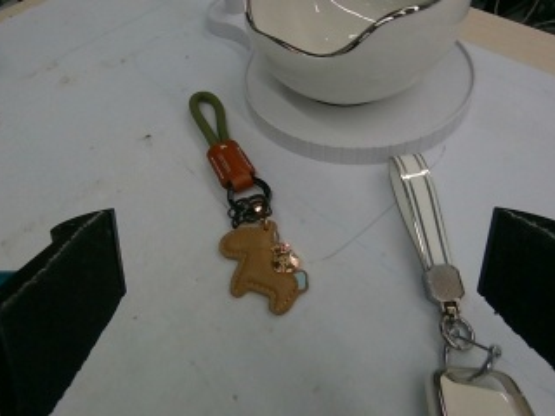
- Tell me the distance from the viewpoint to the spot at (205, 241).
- About 8.8 in
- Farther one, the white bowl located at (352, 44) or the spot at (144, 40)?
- The spot at (144, 40)
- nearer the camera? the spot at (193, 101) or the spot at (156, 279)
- The spot at (156, 279)
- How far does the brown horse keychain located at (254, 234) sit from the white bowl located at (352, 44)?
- About 4.5 in
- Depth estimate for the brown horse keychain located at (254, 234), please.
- About 8.5 in
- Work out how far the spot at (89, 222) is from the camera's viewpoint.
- About 3.0 in
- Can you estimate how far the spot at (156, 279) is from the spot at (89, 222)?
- About 5.6 in
